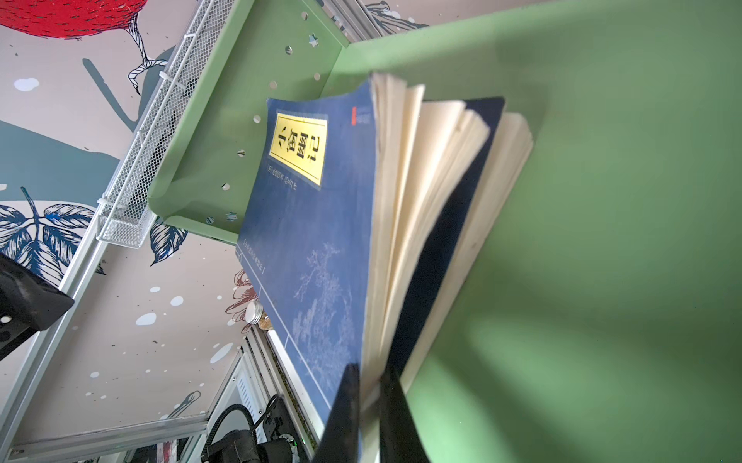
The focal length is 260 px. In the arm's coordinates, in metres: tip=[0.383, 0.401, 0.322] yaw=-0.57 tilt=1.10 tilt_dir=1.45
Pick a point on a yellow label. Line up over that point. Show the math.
Yellow label: pixel (299, 148)
Spot straight below the gripper: (408, 374)
Gap right in the image ≈ -0.044 m
Gap up in the image ≈ 0.118 m
Image right, in the arm's axes = (cos(yaw), sin(yaw)) = (cos(-0.57), sin(-0.57)) = (0.842, -0.540)
Image up, in the arm's axes = (-sin(yaw), cos(yaw)) = (0.540, 0.842)
Move = gap right · image right + gap up · image up = -0.044 · (0.842, -0.540) + 0.118 · (0.540, 0.842) = (0.027, 0.123) m
New position = tip + move = (0.383, 0.401) + (0.027, 0.123) = (0.410, 0.524) m
Length of the move = √(0.027² + 0.123²) = 0.126 m
Already lined up (within 0.02 m)? 0.126 ≥ 0.02, so no
